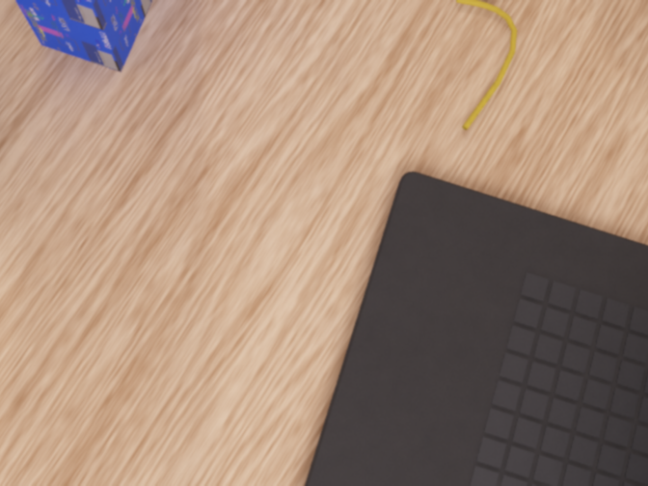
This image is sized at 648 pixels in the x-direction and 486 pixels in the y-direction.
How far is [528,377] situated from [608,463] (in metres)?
0.07

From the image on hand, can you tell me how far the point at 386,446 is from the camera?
22.44 inches

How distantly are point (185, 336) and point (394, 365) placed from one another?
140mm

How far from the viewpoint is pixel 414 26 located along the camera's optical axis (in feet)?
2.15

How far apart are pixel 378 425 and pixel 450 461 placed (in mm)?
51

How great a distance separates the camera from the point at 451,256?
23.71 inches

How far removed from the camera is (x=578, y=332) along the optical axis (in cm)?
59.2

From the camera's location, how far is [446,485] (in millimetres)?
566

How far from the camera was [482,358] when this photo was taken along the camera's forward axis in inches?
23.08

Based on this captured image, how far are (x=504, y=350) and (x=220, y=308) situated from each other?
19.2 cm

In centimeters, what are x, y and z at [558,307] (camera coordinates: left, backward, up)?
(-15.8, -59.7, -4.3)

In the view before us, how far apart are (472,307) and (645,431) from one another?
13.7 cm

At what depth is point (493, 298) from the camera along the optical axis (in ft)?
1.96

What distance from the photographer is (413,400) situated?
578mm

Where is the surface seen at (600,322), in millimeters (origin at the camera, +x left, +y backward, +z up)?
(-186, -595, -53)

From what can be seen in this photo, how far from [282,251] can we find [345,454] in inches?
5.61

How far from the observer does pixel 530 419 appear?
0.58 meters

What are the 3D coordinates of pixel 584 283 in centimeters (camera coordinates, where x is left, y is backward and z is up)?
(-17.7, -60.2, -2.7)
